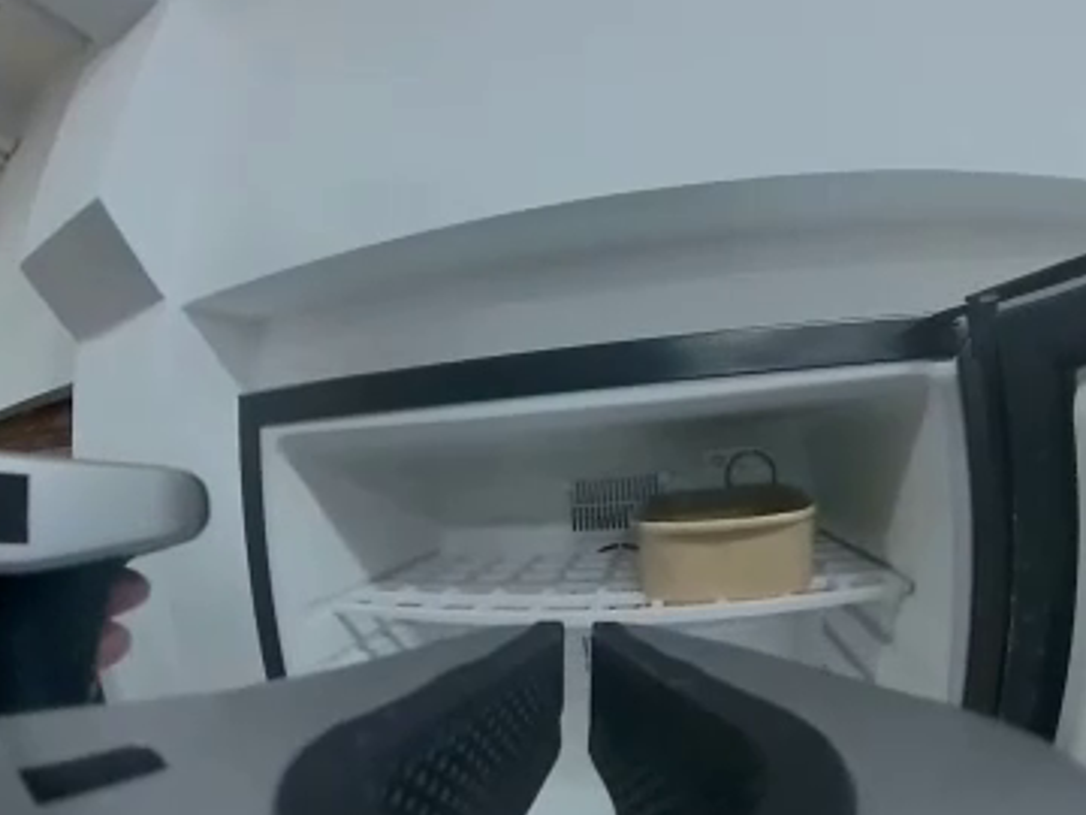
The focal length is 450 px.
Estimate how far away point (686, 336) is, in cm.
20.7
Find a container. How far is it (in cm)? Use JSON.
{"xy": [725, 544], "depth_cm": 23.0}
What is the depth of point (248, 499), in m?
0.24
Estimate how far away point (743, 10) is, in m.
0.51
